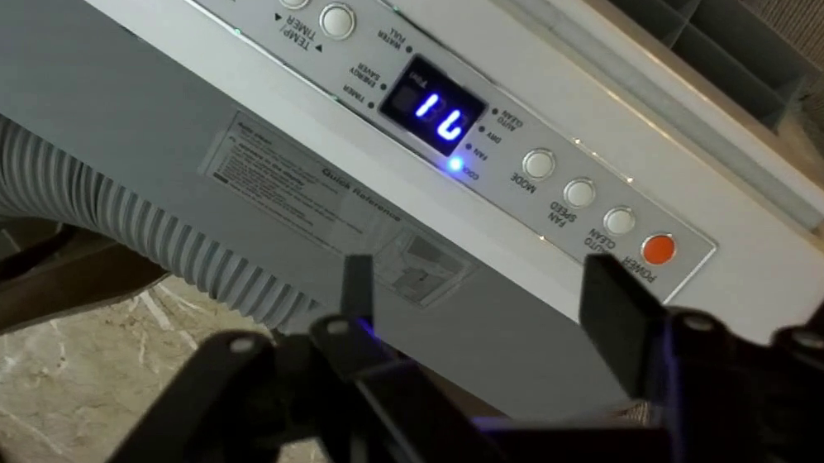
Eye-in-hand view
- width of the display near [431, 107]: 4 centimetres
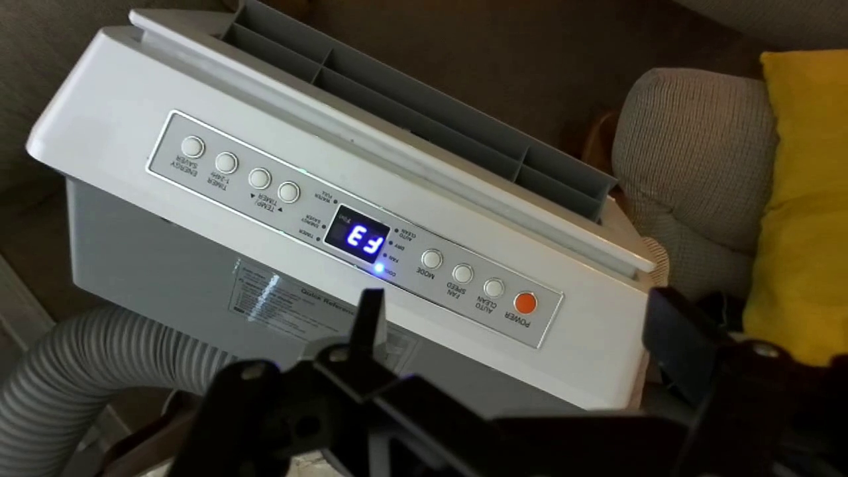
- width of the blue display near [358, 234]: 4 centimetres
